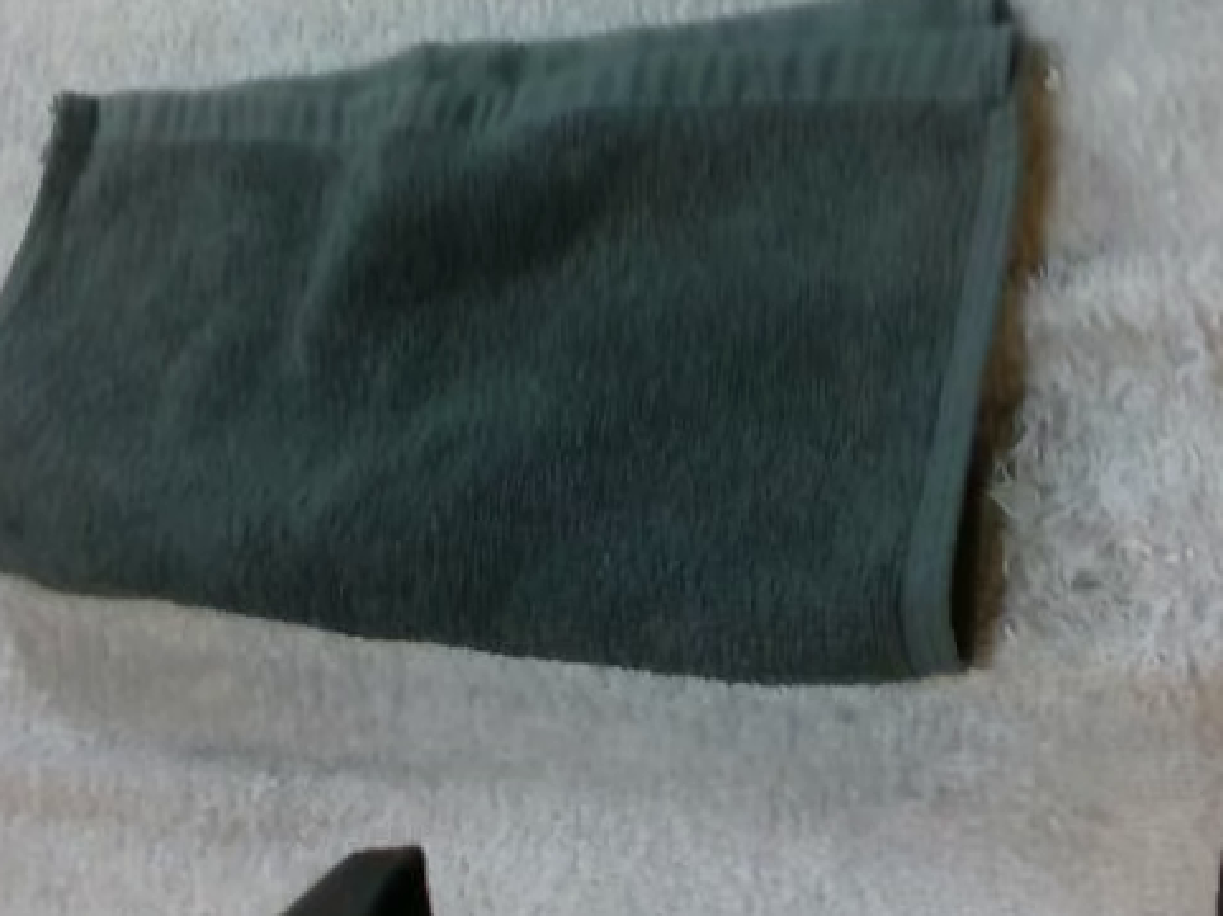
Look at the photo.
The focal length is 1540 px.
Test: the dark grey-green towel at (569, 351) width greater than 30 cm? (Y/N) N
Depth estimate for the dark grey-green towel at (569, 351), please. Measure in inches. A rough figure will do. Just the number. 13
